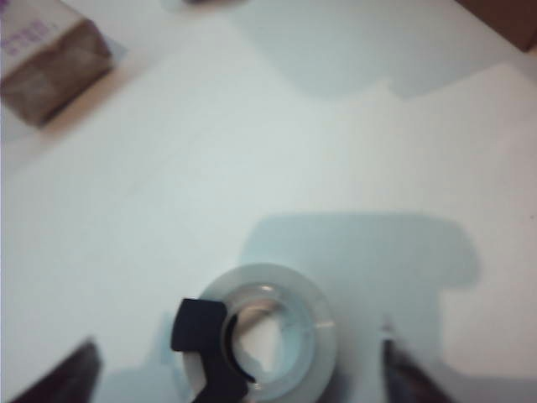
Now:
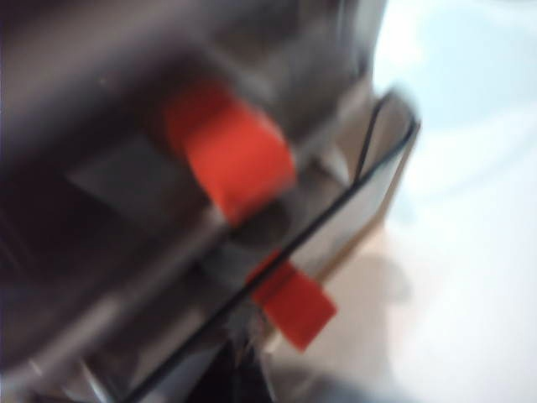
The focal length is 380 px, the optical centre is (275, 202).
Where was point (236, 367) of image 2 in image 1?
on the gripper
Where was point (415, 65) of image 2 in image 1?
out of view
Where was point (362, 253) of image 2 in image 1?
out of view
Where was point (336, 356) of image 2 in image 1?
out of view
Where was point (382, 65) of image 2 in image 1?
out of view
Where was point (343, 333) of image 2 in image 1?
out of view
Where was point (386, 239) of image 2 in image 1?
out of view
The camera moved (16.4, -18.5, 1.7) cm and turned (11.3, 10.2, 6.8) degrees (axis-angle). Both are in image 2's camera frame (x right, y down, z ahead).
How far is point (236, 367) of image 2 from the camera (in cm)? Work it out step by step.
In image 1: it moves with the camera, so can't triangulate
Estimated depth: about 8.7 cm
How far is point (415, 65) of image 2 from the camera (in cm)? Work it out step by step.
In image 1: out of view, so can't triangulate
Estimated depth: about 32.5 cm
